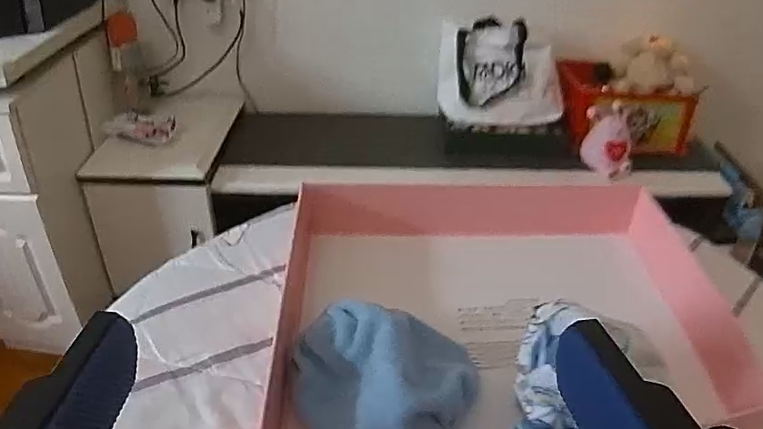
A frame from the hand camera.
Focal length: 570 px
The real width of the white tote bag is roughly 0.276 metres.
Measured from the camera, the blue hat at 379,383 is 0.283 metres away.
